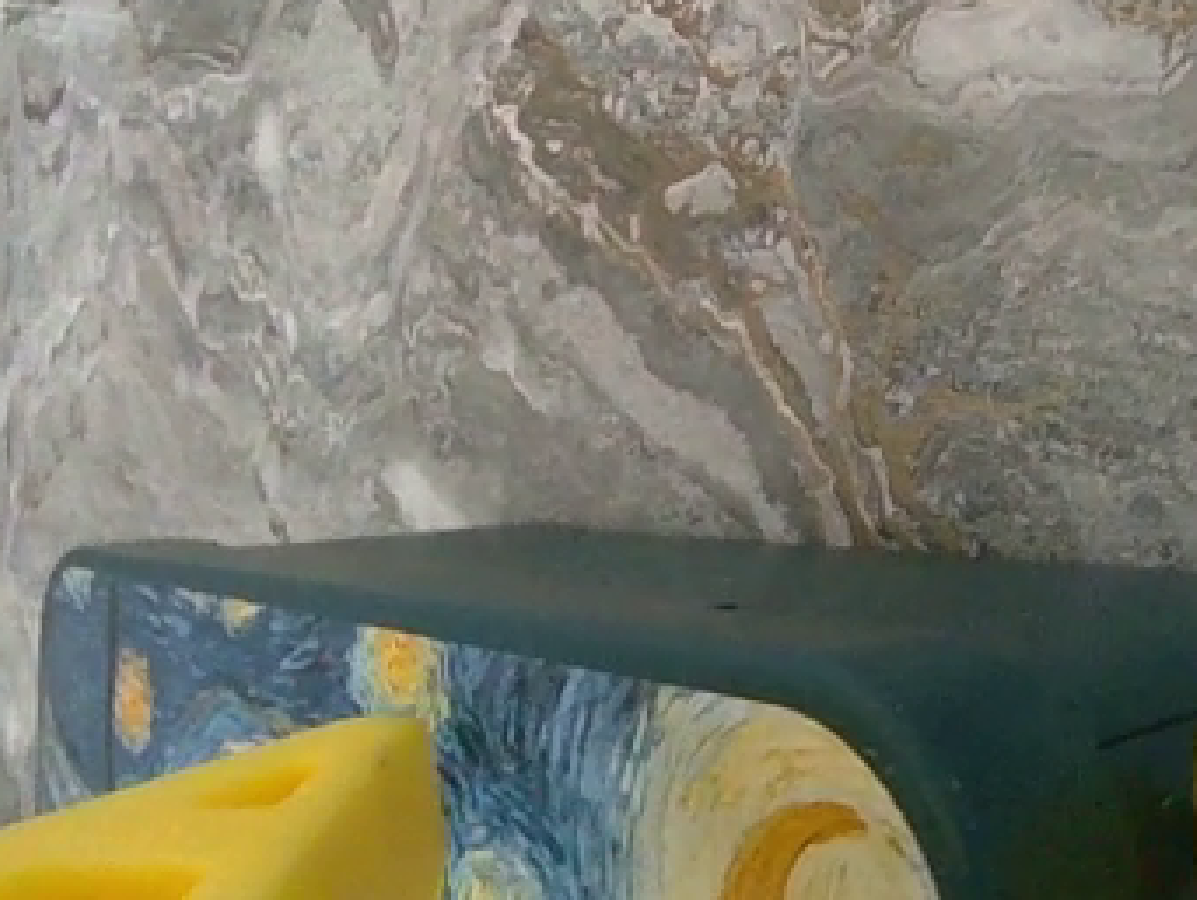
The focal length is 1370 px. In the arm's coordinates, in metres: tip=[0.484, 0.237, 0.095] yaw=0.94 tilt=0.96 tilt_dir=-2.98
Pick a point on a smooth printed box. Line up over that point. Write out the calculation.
Smooth printed box: pixel (691, 814)
Where the gripper would land: (814, 775)
Gap right in the image: about -0.009 m
Gap up in the image: about -0.003 m
Image right, in the arm's axes = (cos(yaw), sin(yaw)) = (cos(0.94), sin(0.94)) = (0.590, 0.808)
Image up, in the arm's axes = (-sin(yaw), cos(yaw)) = (-0.808, 0.590)
Move = gap right * image right + gap up * image up = -0.009 * (0.590, 0.808) + (-0.003) * (-0.808, 0.590) = (-0.003, -0.009) m
New position = tip + move = (0.484, 0.237) + (-0.003, -0.009) = (0.481, 0.228) m
Distance to move = sqrt((-0.003)^2 + (-0.009)^2) = 0.009 m
Lined up before the move (within 0.02 m)? 0.009 < 0.02, so yes
